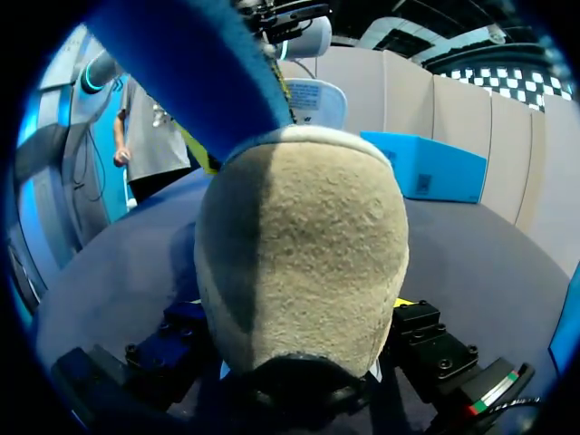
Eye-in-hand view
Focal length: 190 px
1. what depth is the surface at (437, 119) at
Looks like 160.6 centimetres.
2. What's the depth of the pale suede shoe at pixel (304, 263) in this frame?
About 5.2 centimetres from the camera.
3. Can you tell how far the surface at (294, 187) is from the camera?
The camera is 5.2 centimetres from the surface at (294, 187).
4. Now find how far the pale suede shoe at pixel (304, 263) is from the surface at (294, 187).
approx 2.1 centimetres
